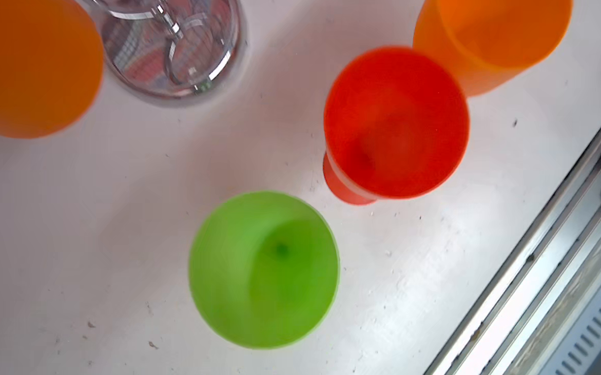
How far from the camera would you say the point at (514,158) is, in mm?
351 millimetres.
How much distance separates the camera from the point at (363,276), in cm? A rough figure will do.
Approximately 35 centimetres.
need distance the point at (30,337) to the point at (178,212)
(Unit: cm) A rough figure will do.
About 19 centimetres.
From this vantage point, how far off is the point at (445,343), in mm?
Somewhere near 345 millimetres.
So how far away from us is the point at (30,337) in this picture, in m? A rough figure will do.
Maybe 0.36 metres.
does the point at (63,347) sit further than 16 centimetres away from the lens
Yes.
